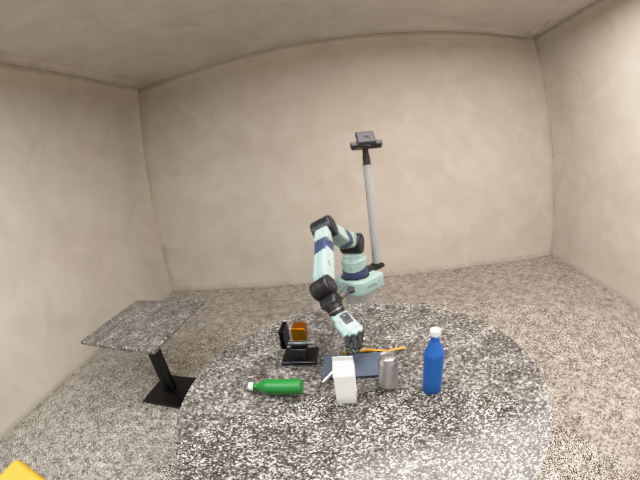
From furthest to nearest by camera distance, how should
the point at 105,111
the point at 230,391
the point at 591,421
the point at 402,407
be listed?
1. the point at 105,111
2. the point at 591,421
3. the point at 230,391
4. the point at 402,407

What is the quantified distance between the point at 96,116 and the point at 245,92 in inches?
72.63

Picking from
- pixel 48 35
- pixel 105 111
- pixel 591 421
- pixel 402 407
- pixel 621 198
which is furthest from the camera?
pixel 105 111

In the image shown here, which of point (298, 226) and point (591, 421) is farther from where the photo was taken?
point (298, 226)

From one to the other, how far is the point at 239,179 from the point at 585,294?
4159 millimetres

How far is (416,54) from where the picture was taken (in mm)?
2993

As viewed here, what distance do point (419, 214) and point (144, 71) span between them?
12.400 ft

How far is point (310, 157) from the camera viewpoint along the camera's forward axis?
11.318ft

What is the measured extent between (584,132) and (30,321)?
5.760m

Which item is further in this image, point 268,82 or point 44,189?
point 268,82

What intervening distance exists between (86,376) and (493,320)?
3.741m

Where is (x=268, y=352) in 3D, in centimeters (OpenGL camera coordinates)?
(-20.4, -44.5, -113.6)

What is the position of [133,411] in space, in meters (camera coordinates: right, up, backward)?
(-1.357, -1.248, -1.675)

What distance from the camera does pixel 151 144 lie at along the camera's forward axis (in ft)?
11.817

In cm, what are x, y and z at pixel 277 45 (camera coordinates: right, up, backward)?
(-50.4, 230.7, -307.6)

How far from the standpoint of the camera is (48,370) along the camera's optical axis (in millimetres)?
1772

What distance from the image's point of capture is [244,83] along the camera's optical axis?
129.61 inches

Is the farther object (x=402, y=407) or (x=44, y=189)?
(x=44, y=189)

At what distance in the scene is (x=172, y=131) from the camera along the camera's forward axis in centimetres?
352.9

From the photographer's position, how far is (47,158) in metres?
2.004

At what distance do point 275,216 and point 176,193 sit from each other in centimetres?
142.4

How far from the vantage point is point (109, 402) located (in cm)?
173.9

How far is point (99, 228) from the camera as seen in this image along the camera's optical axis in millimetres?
2747
